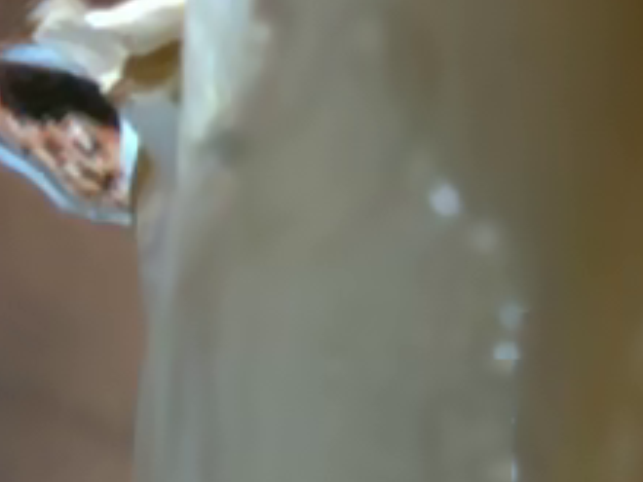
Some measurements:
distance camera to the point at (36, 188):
38 cm
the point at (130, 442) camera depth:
35 cm
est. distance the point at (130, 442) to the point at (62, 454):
3 cm
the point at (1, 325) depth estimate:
37 cm
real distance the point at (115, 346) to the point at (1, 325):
5 cm
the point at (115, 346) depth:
35 cm
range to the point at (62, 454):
36 cm
